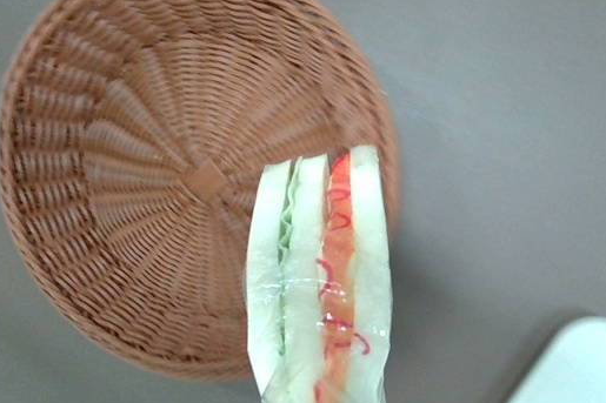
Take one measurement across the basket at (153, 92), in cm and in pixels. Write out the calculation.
True size ~ 28.6 cm
Opposite edges: (48, 296), (325, 9)
Apparent size = sqrt((325 - 48)**2 + (296 - 9)**2) = 399 px
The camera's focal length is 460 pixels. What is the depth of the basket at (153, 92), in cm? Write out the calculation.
Distance from the camera = focal length * true size / apparent size = 460 * 28.6 / 399 = 33.0 cm
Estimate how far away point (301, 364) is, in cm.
13.6
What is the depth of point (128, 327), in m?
0.36
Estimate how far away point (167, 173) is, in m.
0.36
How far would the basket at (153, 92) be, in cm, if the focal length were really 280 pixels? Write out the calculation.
Distance from the camera = focal length * true size / apparent size = 280 * 28.6 / 399 = 20.1 cm
